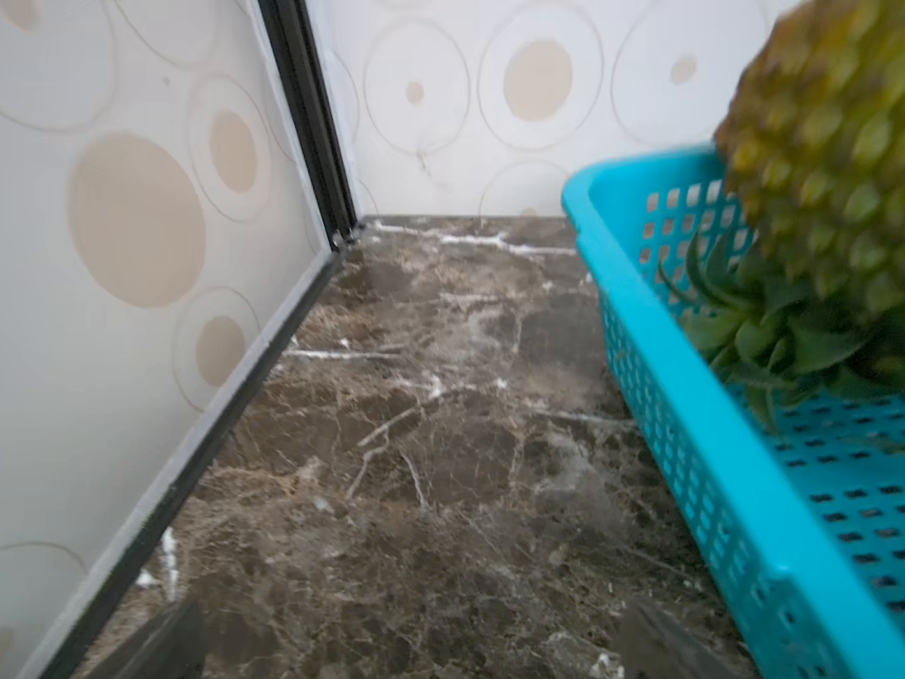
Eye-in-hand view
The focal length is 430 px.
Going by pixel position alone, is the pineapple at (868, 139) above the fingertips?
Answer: Yes
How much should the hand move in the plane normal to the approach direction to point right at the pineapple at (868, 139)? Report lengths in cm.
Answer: 14.7 cm to the right and 9.1 cm up
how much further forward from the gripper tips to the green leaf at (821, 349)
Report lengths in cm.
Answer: Around 10.6 cm
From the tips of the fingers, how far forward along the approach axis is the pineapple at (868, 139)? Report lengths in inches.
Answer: Around 3.6 in
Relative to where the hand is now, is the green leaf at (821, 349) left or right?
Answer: Right
